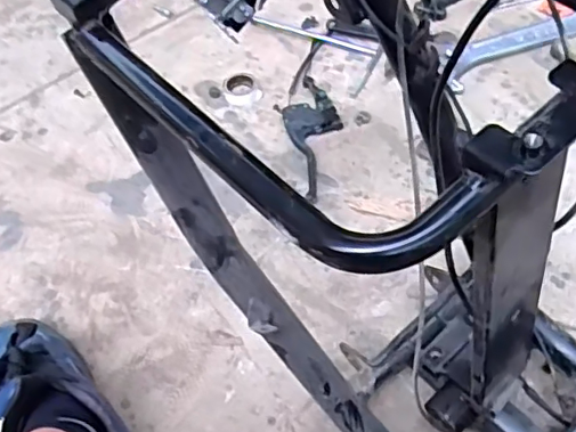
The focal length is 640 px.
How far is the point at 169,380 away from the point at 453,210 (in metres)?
0.473

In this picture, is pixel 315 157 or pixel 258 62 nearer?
pixel 315 157

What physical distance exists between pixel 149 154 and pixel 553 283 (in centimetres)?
48.0

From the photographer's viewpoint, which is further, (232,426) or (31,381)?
(232,426)

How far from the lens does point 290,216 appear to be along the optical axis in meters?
0.288

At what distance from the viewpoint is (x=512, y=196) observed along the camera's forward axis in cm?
29.5

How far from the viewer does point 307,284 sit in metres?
0.728

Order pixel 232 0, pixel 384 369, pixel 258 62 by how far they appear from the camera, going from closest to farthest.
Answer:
pixel 232 0
pixel 384 369
pixel 258 62

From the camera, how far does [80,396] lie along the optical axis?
1.823 ft

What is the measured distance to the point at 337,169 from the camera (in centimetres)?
81.7

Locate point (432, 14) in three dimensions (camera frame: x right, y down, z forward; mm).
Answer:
(217, -300, 959)

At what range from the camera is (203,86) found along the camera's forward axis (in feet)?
3.093

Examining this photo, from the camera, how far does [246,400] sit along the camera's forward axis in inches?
25.44

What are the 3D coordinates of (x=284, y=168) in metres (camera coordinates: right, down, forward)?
(-0.003, -0.061, 0.842)

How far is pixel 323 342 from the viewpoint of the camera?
677 millimetres

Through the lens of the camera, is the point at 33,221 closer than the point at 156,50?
Yes

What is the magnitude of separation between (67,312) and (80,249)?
0.279ft

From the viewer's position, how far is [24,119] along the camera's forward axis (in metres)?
0.936

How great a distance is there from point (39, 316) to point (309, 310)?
300 mm

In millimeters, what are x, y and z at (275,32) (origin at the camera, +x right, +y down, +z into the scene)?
(-17, -278, 1000)

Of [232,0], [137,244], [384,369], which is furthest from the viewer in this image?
[137,244]

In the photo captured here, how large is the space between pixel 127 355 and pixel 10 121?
42.1cm

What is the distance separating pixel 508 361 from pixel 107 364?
16.76 inches
